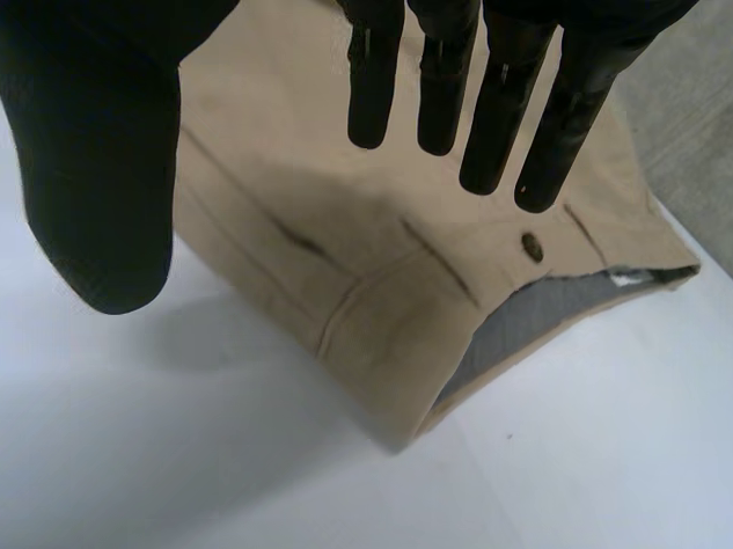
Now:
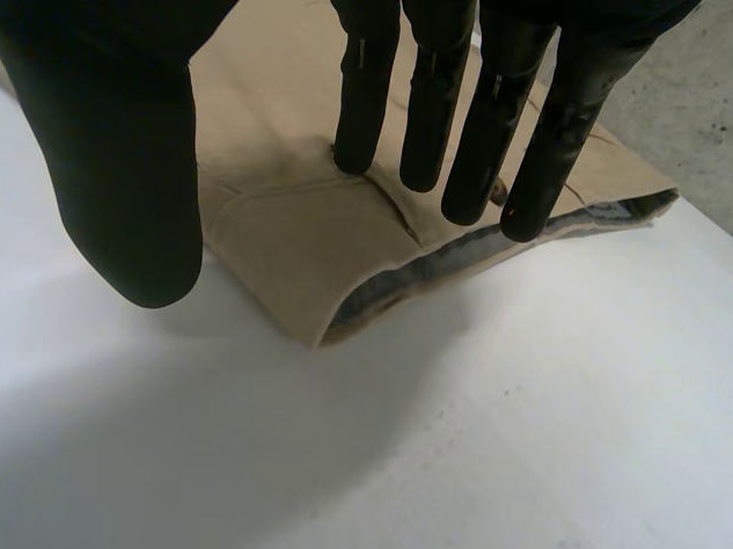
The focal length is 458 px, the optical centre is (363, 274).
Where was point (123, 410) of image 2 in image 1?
out of view
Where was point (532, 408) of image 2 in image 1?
out of view
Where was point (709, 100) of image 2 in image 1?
out of view
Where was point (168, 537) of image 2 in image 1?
out of view
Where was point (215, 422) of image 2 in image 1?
out of view
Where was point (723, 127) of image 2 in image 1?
out of view
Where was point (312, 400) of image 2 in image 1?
out of view
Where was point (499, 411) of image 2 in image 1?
out of view
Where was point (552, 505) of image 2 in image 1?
out of view
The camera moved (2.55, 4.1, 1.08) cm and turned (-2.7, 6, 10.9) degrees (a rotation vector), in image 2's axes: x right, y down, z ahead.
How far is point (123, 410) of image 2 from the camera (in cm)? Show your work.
In image 1: out of view, so can't triangulate
Depth ≈ 9.8 cm
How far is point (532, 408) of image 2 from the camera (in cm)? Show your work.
In image 1: out of view, so can't triangulate
Depth ≈ 15.6 cm
